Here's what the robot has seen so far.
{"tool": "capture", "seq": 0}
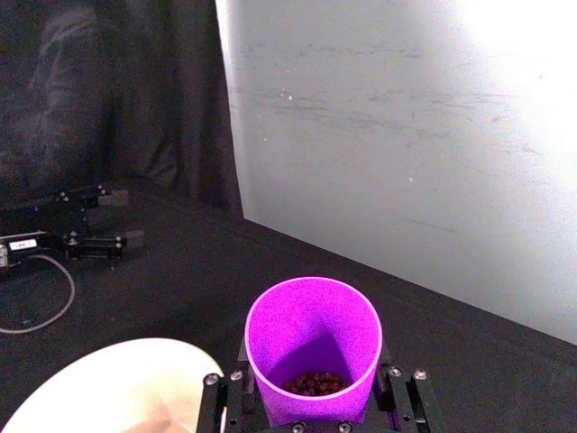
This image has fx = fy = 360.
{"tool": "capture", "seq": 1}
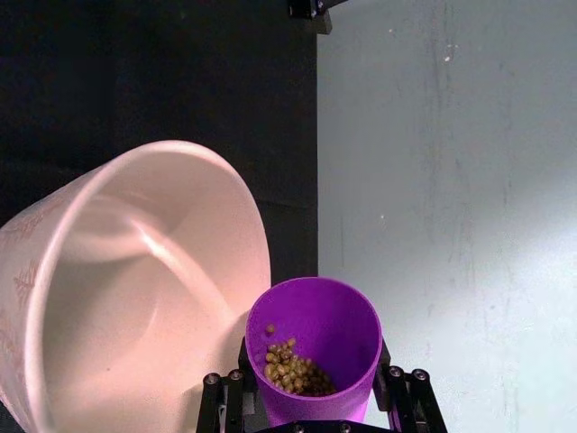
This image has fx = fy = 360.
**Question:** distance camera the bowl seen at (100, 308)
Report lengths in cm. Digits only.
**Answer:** 18.0

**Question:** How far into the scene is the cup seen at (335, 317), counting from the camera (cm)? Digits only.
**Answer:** 16.3

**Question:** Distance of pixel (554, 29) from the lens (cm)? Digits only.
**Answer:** 65.0

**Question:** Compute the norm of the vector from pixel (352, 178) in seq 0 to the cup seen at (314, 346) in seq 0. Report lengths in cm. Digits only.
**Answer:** 68.2

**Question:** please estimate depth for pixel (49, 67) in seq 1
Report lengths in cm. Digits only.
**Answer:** 17.4

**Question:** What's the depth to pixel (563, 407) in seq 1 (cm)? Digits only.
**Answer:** 61.8

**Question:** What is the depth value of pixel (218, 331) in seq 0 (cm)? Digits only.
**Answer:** 39.9

